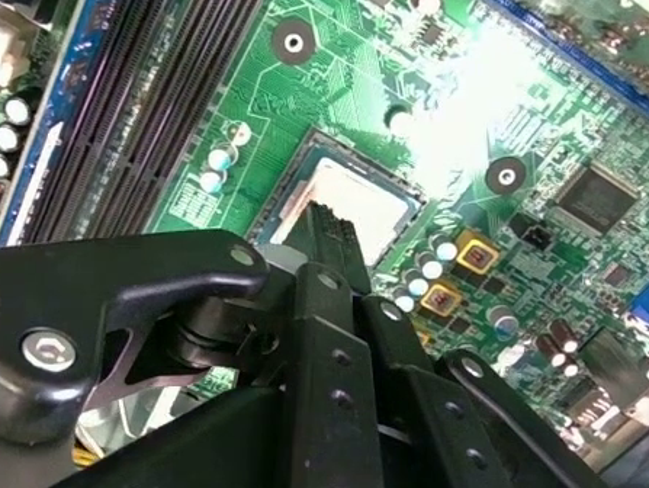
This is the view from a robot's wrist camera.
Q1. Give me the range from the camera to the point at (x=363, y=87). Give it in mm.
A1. 167

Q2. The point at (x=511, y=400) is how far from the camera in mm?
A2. 117

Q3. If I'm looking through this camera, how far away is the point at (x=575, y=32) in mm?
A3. 137

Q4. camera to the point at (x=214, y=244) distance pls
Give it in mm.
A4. 112

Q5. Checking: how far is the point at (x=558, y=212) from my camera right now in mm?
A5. 188

